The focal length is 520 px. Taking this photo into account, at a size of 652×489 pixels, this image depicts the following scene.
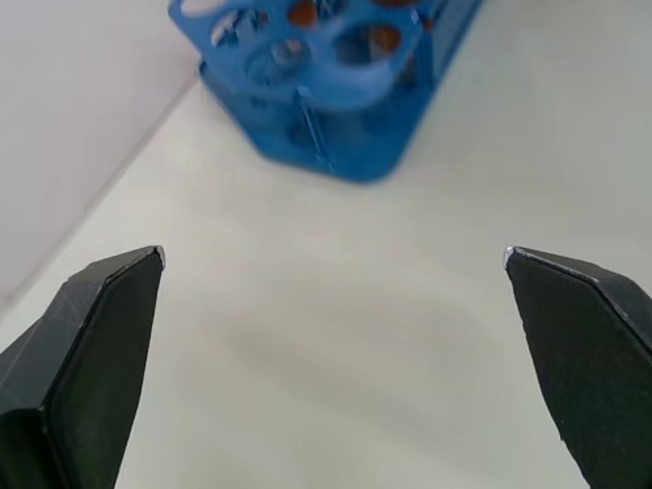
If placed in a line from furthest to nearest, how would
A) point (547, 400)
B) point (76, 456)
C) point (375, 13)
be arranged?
point (375, 13), point (547, 400), point (76, 456)

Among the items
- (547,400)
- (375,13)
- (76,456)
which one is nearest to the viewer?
(76,456)

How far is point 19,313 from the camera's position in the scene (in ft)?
0.784

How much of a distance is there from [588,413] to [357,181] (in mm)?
164

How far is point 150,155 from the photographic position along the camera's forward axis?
0.278 metres

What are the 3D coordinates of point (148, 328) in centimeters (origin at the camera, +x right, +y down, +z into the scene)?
(-3.2, 1.5, 9.2)

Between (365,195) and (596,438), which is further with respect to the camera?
(365,195)

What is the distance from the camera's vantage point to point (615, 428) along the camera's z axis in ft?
0.243

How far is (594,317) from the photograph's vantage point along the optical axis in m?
0.078

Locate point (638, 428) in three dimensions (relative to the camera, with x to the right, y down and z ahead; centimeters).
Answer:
(4.1, 2.4, 7.0)

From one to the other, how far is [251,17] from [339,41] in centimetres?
5.3

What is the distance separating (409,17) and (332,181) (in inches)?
2.99

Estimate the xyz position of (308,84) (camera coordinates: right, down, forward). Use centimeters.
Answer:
(-0.7, -6.5, 20.8)

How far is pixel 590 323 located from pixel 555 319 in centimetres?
1.0

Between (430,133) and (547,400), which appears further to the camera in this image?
(430,133)

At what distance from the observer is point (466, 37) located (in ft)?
0.872

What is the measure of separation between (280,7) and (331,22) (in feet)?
0.099

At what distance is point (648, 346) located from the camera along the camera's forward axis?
6.8 centimetres

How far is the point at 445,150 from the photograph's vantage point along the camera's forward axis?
23.3 cm

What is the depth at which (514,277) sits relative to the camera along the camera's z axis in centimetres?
10.3

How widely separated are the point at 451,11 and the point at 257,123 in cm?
10.1

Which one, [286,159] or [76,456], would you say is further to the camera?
[286,159]

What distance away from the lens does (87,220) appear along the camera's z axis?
263mm
